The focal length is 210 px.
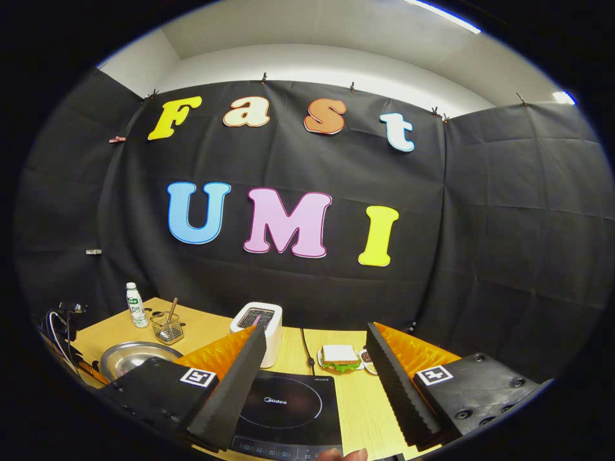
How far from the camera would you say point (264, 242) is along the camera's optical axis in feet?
2.931

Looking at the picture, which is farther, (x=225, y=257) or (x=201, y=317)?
(x=225, y=257)

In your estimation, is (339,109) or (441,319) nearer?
(441,319)

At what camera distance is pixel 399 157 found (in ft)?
3.039

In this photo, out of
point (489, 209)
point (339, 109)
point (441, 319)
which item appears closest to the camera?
point (489, 209)

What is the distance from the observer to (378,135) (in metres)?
0.929

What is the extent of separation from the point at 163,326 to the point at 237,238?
1.766 feet

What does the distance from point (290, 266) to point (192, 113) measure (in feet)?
3.483

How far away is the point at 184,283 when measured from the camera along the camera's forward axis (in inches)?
33.51

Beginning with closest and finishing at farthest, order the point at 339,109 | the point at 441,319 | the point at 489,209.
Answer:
the point at 489,209
the point at 441,319
the point at 339,109

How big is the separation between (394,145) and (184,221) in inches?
44.25

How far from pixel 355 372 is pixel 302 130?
1135mm

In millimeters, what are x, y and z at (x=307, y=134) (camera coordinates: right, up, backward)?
(-2, 532, -913)

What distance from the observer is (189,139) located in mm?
817

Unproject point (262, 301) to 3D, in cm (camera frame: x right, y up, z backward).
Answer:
(-21.0, -36.9, -88.8)

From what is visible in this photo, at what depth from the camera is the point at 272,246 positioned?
894 millimetres

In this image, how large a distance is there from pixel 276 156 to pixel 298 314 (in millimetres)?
838

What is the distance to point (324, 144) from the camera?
3.001 ft

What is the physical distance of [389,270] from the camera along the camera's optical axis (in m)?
0.917

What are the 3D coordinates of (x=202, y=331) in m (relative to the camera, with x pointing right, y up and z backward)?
(-0.400, -0.429, -0.616)

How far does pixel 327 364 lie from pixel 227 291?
0.607 m

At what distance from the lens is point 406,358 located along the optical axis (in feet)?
0.259

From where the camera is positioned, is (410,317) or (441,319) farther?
(410,317)
